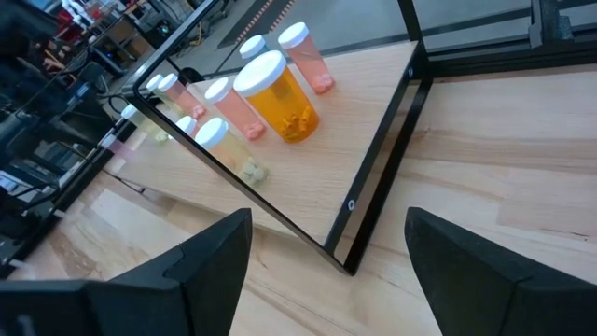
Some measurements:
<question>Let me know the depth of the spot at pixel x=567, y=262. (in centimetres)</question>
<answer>15.8 centimetres, roughly.</answer>
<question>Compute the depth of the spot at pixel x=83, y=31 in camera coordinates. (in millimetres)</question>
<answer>Maybe 1841 millimetres.</answer>
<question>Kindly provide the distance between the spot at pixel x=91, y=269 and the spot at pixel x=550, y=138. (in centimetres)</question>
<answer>Close to 46.7 centimetres.</answer>
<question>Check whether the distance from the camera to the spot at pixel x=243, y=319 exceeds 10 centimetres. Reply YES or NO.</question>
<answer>YES</answer>
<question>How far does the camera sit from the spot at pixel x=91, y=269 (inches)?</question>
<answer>Its depth is about 14.4 inches.</answer>
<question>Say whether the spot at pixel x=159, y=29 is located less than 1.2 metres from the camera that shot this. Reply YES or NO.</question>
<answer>NO</answer>
